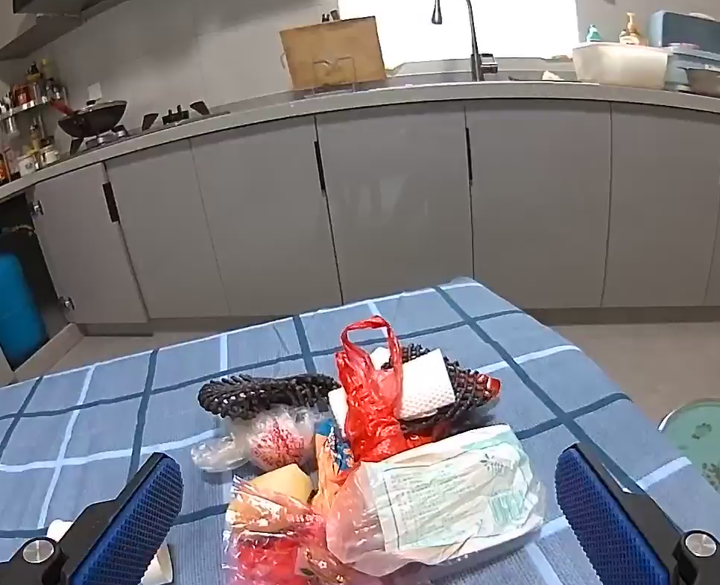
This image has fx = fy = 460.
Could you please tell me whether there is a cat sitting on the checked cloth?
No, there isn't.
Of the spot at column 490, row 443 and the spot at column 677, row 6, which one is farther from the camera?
The spot at column 677, row 6
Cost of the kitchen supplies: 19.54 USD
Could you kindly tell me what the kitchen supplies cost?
19.54 USD
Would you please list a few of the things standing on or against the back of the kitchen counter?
Wok, wooden board, faucet, plastic tub, bottles
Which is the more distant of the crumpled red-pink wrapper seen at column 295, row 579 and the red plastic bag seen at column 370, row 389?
The red plastic bag
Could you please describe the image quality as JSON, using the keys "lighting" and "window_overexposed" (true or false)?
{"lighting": "bright indoor light with daylight from a window", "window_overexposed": true}
